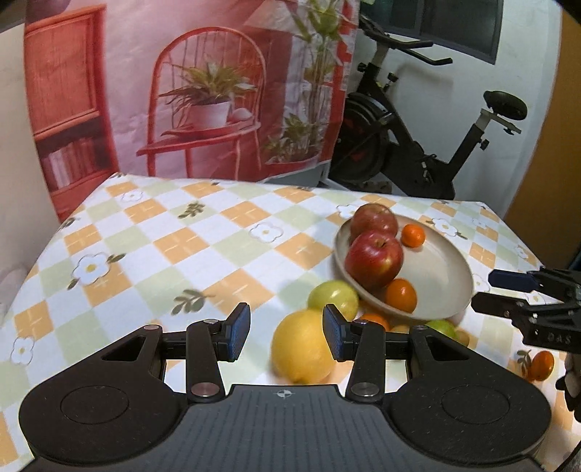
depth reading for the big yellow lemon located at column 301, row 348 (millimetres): 183
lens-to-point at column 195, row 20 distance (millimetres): 514
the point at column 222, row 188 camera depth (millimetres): 448
